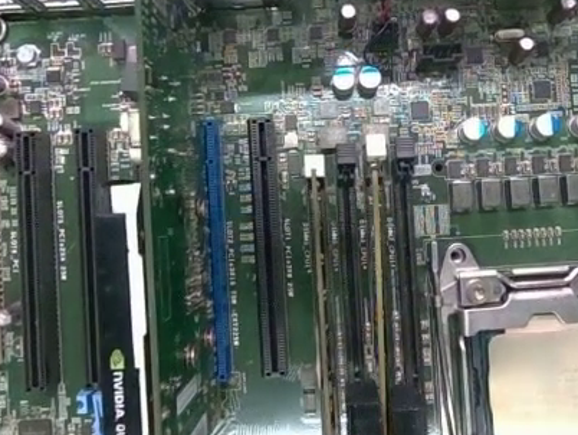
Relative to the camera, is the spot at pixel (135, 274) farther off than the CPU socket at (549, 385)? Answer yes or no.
No.

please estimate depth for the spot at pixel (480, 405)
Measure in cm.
Its depth is about 19.8 centimetres.

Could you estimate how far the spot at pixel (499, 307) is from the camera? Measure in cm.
Roughly 19.7 centimetres.

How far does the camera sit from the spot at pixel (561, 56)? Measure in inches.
The camera is 7.9 inches from the spot at pixel (561, 56).

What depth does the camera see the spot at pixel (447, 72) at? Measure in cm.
Depth: 20.4 centimetres.

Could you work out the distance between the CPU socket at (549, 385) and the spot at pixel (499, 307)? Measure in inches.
The distance is about 1.3 inches.

